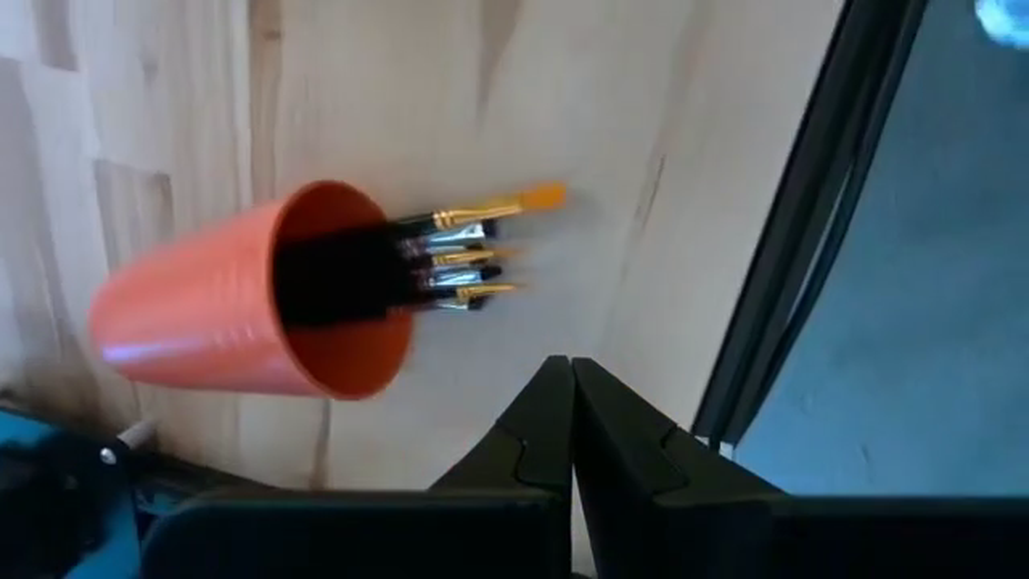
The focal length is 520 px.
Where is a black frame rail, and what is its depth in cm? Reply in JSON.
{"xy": [788, 242], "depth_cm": 21.5}
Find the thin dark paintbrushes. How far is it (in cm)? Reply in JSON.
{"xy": [468, 248], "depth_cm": 23.3}
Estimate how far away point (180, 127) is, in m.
0.243
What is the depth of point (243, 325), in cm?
17.6
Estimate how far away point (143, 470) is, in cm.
31.0
